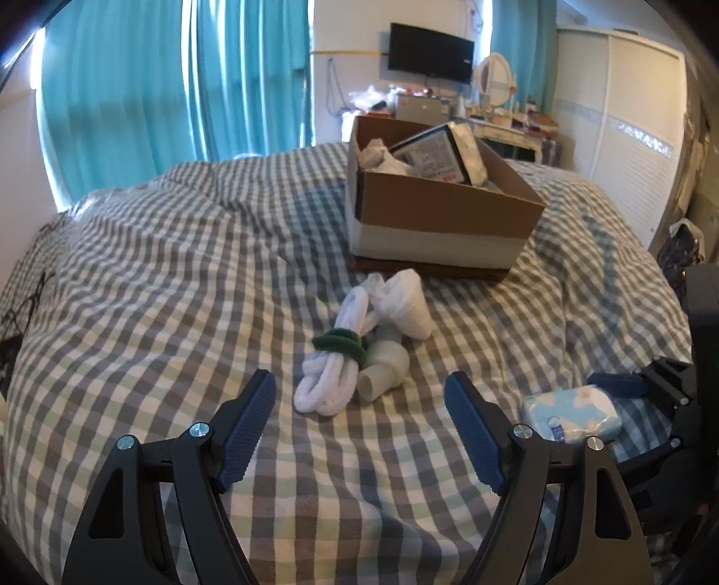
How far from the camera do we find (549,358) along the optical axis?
0.654 ft

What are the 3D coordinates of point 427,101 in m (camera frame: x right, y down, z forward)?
(0.483, -1.375, 1.489)

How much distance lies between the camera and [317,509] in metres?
0.09

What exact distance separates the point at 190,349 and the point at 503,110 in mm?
2657

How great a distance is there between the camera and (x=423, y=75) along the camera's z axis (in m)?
1.58

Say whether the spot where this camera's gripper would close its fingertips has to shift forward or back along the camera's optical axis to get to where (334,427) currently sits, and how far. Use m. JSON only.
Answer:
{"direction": "forward", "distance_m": 0.034}

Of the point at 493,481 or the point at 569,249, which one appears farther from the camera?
the point at 569,249

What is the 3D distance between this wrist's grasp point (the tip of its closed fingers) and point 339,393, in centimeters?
4.7

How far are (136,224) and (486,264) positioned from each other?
40.4 centimetres

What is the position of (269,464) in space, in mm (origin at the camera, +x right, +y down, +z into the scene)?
(-41, 76, 111)

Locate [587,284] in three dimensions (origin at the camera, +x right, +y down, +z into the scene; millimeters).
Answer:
(264, -21, 235)

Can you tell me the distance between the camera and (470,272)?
28.2 cm

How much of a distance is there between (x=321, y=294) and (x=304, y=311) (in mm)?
26

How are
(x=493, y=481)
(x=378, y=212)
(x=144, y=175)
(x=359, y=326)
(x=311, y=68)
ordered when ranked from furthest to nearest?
1. (x=311, y=68)
2. (x=144, y=175)
3. (x=378, y=212)
4. (x=359, y=326)
5. (x=493, y=481)

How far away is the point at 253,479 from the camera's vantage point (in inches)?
3.93

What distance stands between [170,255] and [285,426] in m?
0.20

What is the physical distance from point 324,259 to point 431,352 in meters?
0.15

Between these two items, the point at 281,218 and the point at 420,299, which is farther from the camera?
the point at 281,218

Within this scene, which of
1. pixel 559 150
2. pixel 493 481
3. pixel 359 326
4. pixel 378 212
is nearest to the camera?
pixel 493 481

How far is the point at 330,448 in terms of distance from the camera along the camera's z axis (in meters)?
0.14

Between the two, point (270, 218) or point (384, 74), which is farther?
point (384, 74)

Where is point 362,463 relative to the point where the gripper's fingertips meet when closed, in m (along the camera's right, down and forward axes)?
(0.004, 0.054, 0.005)

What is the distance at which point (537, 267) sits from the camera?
11.41 inches

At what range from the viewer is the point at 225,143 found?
5.804 feet

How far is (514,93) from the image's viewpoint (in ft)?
5.30

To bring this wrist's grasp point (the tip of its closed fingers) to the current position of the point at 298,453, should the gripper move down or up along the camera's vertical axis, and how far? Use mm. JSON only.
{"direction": "down", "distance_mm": 42}

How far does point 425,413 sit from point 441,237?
153mm
